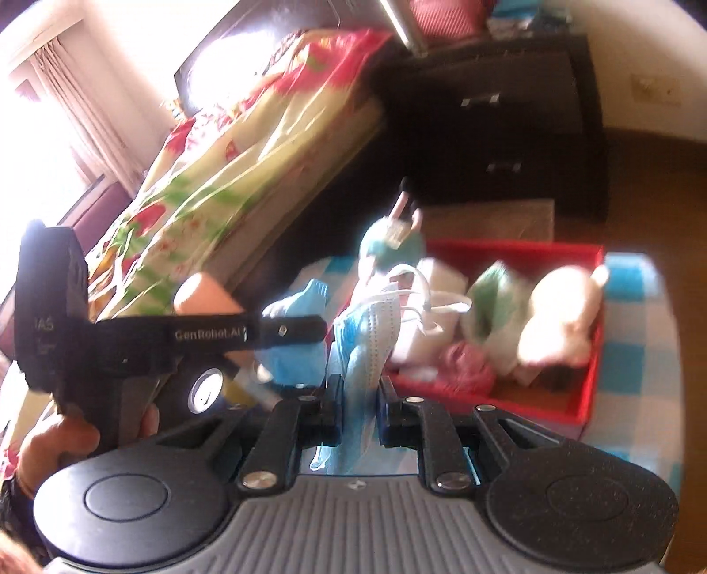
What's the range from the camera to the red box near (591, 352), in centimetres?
Its depth is about 22 cm.
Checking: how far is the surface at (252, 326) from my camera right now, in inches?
That's 6 in.
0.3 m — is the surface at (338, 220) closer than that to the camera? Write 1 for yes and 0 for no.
0
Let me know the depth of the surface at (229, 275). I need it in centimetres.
Somewhere near 55 cm.
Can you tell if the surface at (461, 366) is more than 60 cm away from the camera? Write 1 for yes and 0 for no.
0
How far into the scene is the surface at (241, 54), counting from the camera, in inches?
About 43 in.
